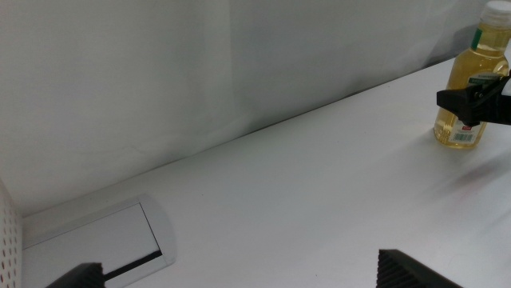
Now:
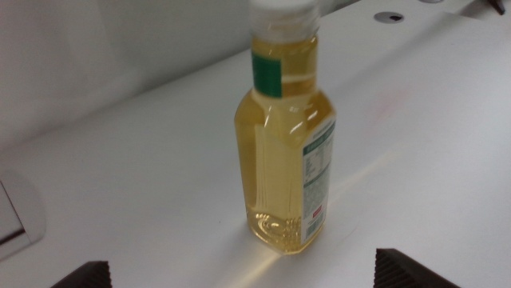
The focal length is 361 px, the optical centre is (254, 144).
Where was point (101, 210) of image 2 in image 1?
[218, 244]
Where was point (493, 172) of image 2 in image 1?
out of view
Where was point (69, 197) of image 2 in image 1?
[193, 227]
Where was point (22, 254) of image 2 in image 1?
[161, 272]
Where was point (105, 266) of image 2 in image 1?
on the gripper
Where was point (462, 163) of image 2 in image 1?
out of view
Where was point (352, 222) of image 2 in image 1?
out of view
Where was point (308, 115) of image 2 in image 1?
moved
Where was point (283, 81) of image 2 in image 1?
moved
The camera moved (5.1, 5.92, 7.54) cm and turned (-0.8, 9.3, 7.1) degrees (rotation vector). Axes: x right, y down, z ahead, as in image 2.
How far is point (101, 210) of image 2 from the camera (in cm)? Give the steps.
In image 1: (218, 244)
Lens distortion: small
Without the rotation = (218, 244) rotated by (0.8, -9.3, -7.1) degrees = (171, 249)
Disparity in x = 171 - 101 = 70 px
Pixels from centre = 171 - 254 = -83 px
Depth = (focal length * move right - pixels from centre * move ahead) / disparity = (361 * 5.1 - (-83) * 7.54) / 70 = (1841.1 - (-625.82)) / 70 = 2466.92 / 70 = 35.2 cm
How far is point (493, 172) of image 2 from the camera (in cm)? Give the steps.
In image 1: out of view, so can't triangulate
Depth ≈ 34.2 cm
